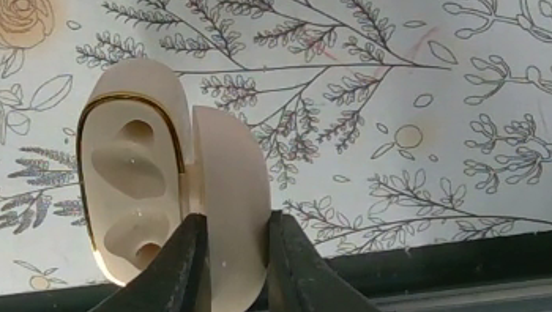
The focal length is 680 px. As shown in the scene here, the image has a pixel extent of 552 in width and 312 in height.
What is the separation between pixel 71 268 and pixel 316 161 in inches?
4.36

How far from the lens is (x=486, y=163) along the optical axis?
23.6 centimetres

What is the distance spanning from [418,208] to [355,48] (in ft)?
0.212

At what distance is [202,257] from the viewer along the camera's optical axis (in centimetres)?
11.7

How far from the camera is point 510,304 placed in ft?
0.868

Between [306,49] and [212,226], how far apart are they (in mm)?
101

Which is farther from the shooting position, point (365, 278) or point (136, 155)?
point (365, 278)

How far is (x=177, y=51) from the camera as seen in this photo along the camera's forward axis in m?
0.226

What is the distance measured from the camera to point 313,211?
0.251 metres

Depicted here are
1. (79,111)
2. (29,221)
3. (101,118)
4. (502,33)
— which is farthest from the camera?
(29,221)

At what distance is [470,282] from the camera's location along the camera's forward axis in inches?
10.45

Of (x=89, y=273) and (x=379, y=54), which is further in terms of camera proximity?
(x=89, y=273)

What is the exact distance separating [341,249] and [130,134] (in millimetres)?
133

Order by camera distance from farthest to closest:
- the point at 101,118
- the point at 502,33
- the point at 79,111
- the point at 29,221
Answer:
the point at 29,221 → the point at 79,111 → the point at 502,33 → the point at 101,118

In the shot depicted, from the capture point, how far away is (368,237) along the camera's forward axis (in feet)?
0.833

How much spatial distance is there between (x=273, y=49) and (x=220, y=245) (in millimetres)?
101

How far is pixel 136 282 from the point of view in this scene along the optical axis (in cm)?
10.1

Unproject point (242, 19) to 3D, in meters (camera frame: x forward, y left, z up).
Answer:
(0.219, 0.011, 0.044)

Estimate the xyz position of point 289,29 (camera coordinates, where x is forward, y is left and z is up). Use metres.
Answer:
(0.219, -0.004, 0.041)

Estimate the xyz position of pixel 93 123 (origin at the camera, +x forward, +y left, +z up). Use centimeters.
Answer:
(14.2, 3.9, 0.7)

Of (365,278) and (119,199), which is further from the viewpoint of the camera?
(365,278)

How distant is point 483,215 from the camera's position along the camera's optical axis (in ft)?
0.806
